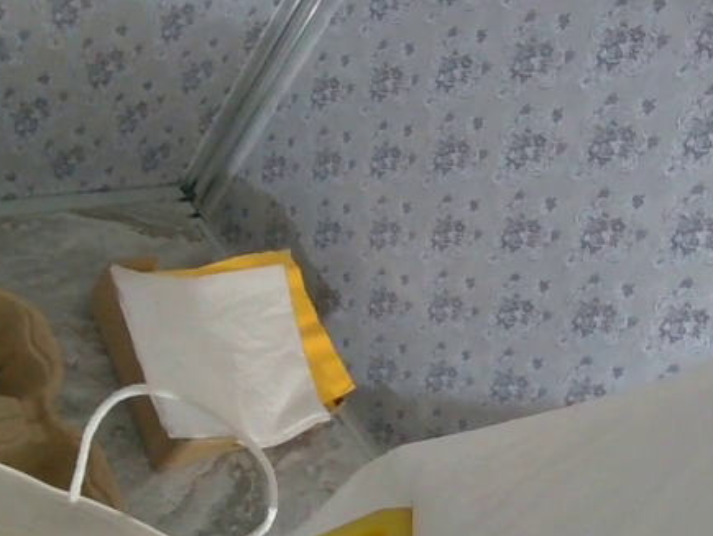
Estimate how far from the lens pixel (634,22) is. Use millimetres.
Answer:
Depth: 574 mm.
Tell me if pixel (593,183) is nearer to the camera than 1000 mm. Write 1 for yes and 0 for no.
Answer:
1
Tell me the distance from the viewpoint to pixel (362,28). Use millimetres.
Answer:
743 mm.
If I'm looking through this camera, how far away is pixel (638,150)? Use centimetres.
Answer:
About 59.0 cm from the camera.
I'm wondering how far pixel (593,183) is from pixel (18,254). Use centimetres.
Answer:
roughly 57.9 cm
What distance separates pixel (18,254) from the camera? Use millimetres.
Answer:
It's about 676 mm away.
